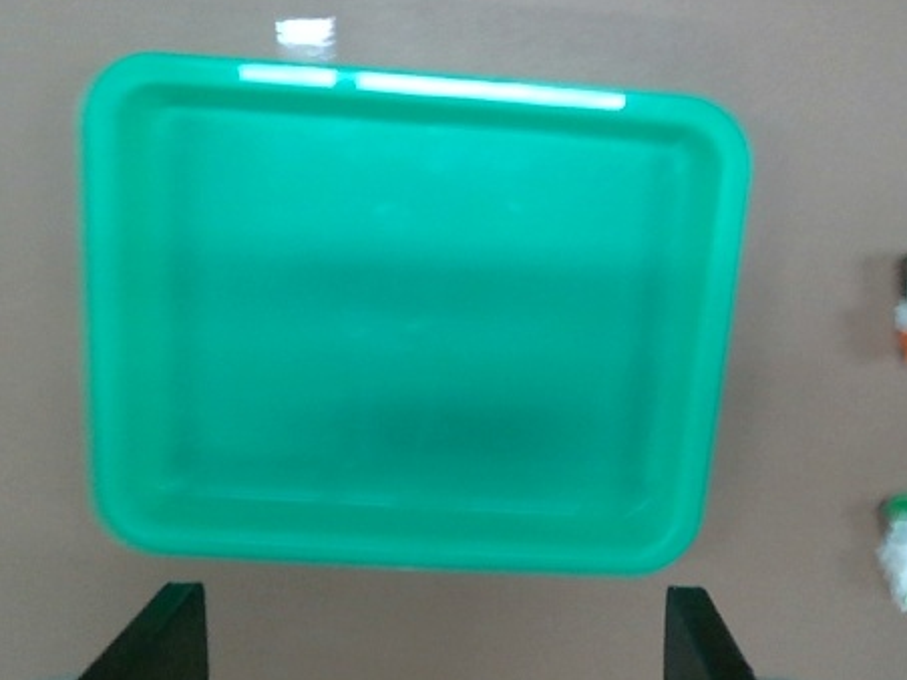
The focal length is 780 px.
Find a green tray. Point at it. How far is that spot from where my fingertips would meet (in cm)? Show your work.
Where the fingertips would meet: at (438, 603), depth ≈ 16.4 cm
Green tray: at (411, 314), depth ≈ 42.8 cm
Forward = object depth − fingertip depth = 42.8 − 16.4 = 26.4 cm
Right of the fingertips ≈ -3.1 cm
Down from the fingertips ≈ -5.9 cm
Straight-line distance = √(forward² + right² + down²) = √(26.4² + (-3.1)² + (-5.9)²) = 27.2 cm
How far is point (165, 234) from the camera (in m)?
0.412
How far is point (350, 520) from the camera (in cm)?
44.0
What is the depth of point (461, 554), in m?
0.432
